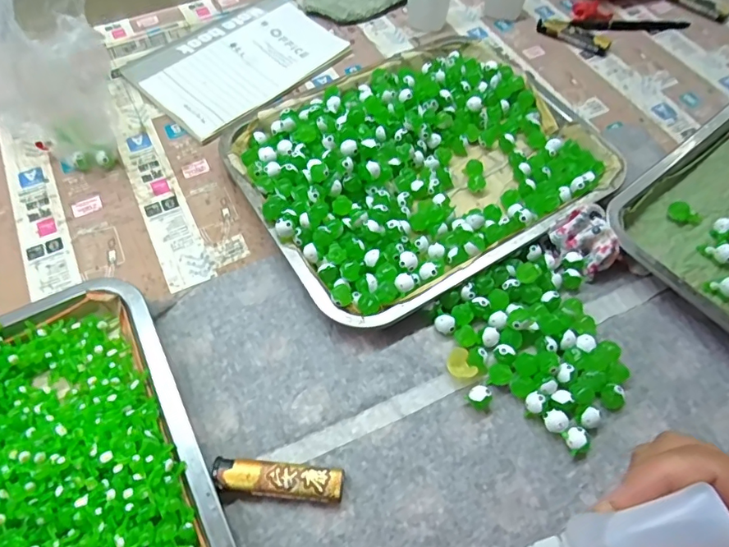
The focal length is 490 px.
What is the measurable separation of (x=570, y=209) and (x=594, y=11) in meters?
0.307

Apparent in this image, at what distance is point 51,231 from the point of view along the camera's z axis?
405mm

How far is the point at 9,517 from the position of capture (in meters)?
0.275

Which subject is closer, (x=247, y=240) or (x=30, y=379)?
(x=30, y=379)

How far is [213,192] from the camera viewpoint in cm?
42.7

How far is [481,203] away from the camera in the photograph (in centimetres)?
42.5

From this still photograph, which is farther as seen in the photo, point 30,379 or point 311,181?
point 311,181

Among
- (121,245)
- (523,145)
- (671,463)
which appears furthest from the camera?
(523,145)

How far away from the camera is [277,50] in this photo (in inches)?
20.24

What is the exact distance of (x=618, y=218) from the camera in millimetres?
384

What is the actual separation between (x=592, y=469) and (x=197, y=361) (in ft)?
0.901

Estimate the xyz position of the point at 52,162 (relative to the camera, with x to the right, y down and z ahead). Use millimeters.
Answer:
(-281, -100, 440)

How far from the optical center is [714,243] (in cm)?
38.6

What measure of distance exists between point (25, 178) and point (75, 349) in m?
0.194

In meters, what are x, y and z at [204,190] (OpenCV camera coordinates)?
(-0.141, -0.073, 0.429)

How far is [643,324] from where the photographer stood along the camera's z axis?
1.203ft

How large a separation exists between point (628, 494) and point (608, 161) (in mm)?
305

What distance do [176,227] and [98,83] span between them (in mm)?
167

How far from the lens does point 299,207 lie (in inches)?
15.31

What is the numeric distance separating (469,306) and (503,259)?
0.050 m

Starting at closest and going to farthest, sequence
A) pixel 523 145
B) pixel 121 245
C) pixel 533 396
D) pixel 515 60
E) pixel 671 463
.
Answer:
pixel 671 463 < pixel 533 396 < pixel 121 245 < pixel 523 145 < pixel 515 60

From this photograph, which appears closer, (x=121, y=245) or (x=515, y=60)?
(x=121, y=245)

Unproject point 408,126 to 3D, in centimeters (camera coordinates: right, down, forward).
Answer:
(3.9, -13.0, 43.5)
